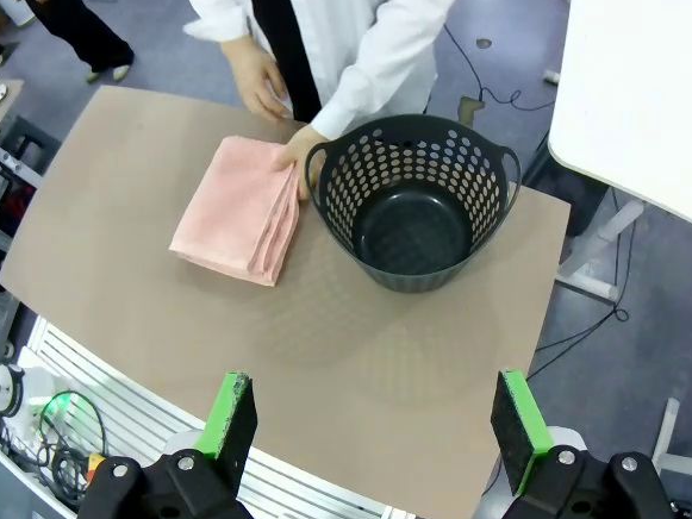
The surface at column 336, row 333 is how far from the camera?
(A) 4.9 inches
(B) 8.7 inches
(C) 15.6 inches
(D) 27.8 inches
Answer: D
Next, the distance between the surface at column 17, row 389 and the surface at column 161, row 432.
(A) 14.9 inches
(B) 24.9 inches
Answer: A
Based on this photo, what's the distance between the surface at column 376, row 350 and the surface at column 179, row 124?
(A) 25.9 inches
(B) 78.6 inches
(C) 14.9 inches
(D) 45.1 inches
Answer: A
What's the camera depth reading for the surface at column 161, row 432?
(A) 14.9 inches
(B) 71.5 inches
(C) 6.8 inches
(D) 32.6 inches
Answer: D
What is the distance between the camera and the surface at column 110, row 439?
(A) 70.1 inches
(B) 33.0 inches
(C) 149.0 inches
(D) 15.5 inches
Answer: B
